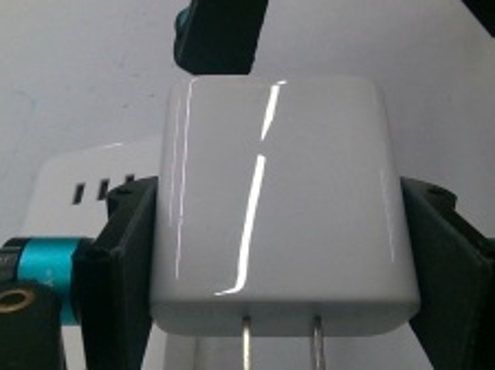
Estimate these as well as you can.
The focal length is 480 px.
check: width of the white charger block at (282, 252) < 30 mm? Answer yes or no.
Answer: No
